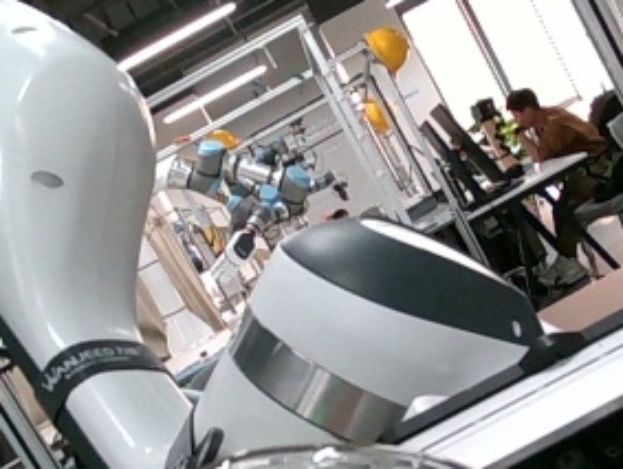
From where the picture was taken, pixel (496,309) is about 11.6 in away.
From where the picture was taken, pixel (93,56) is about 18.8 in away.
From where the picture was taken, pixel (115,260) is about 17.4 in away.
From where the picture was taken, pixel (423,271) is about 11.9 in away.
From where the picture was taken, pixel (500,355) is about 11.3 in away.
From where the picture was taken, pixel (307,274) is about 12.4 in away.
